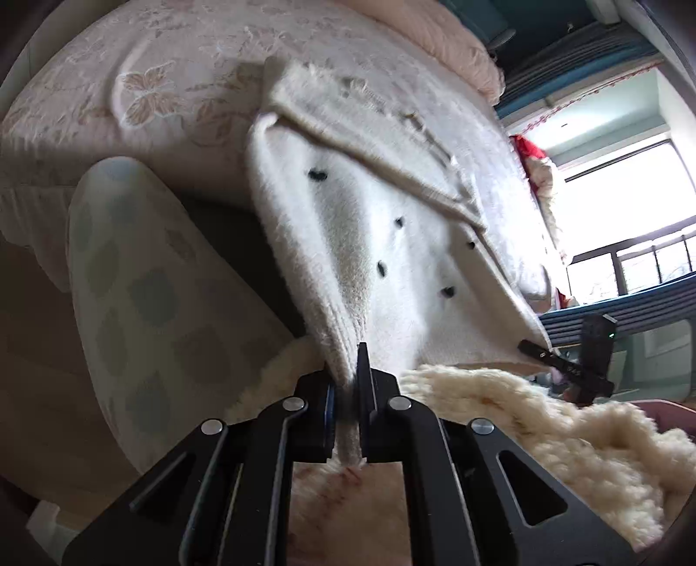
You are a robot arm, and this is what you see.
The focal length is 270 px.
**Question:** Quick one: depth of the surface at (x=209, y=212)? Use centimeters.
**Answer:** 25.6 cm.

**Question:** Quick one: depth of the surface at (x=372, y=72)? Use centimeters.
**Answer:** 49.6 cm or so.

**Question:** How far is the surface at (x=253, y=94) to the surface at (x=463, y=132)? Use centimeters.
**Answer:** I get 72.1 cm.

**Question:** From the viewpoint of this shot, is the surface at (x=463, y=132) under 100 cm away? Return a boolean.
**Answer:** true

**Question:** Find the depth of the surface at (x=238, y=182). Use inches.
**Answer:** Somewhere near 10.5 in.

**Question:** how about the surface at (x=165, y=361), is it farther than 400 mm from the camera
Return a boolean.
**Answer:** false

